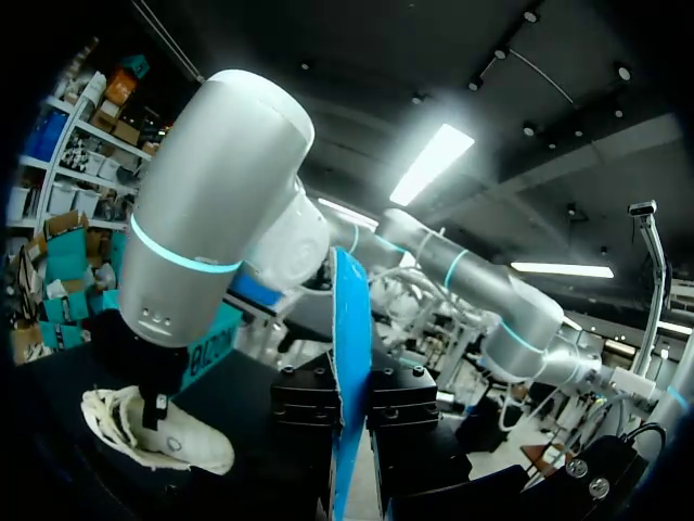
How far are the spot at pixel [432, 124] and the spot at pixel [483, 122] from each other (feet)? Roughly is fine. Number only.
2
How far are the spot at pixel [345, 189] and the spot at pixel [333, 127] from each other (feet)? Roughly is fine. Number only.
6
How far are the spot at pixel [395, 166] and the spot at pixel [344, 198] from each other (feet)? Roughly is fine. Number only.
5
